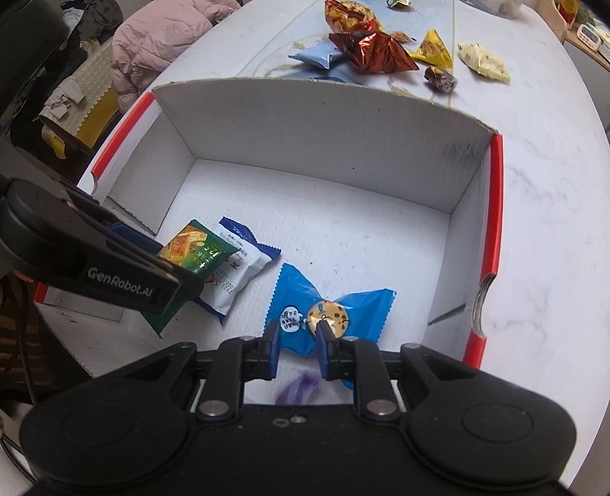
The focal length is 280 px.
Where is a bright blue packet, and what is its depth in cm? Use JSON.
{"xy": [357, 314], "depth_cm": 17.3}
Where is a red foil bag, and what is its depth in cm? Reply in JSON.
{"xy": [373, 52], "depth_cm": 26.1}
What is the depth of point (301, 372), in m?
0.20
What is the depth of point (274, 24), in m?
0.39
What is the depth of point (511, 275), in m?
0.20
